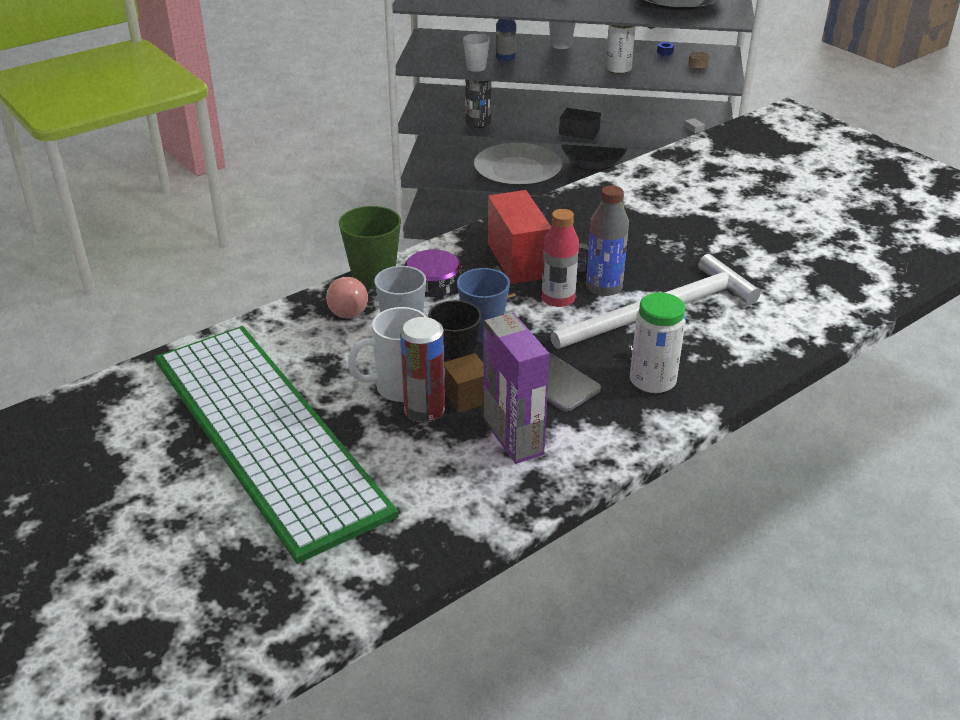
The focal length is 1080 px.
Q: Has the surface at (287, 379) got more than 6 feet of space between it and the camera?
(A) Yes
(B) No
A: (B) No
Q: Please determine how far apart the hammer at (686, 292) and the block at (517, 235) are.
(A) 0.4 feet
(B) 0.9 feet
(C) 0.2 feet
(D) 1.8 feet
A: (B) 0.9 feet
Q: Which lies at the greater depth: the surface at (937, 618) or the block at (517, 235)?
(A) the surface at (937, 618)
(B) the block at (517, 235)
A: (A) the surface at (937, 618)
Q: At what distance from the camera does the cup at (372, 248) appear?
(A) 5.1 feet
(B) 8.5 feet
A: (A) 5.1 feet
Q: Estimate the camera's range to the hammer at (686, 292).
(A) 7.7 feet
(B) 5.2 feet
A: (B) 5.2 feet
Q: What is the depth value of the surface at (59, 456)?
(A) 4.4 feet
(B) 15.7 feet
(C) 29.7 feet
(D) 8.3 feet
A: (A) 4.4 feet
